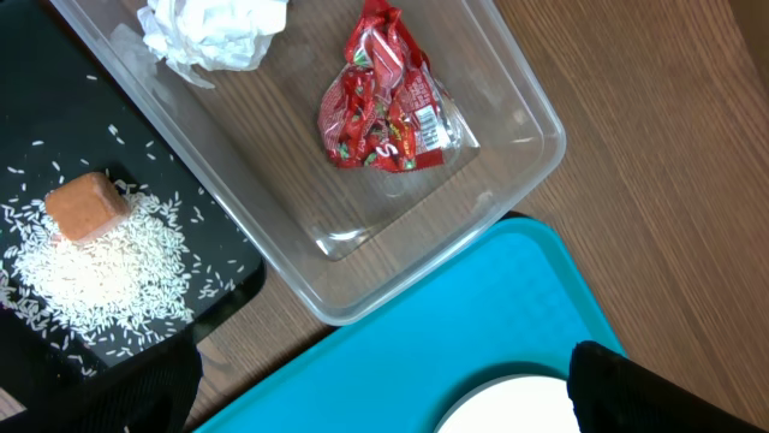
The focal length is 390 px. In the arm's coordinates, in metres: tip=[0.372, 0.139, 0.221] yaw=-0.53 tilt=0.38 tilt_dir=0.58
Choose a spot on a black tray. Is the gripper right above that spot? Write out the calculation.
Black tray: pixel (63, 106)
Going straight down, the gripper lands at: (335, 227)
Gap right in the image: about -0.190 m
Gap up in the image: about 0.088 m
Image right, in the arm's axes = (cos(yaw), sin(yaw)) = (cos(-0.53), sin(-0.53)) = (0.863, -0.506)
Image up, in the arm's axes = (-sin(yaw), cos(yaw)) = (0.506, 0.863)
Move = gap right * image right + gap up * image up = -0.190 * (0.863, -0.506) + 0.088 * (0.506, 0.863) = (-0.119, 0.172) m
Goal = tip + move = (0.372, 0.139) + (-0.119, 0.172) = (0.253, 0.311) m
Distance to move = sqrt((-0.119)^2 + 0.172^2) = 0.209 m
Lined up (within 0.02 m)? 0.209 >= 0.02, so no
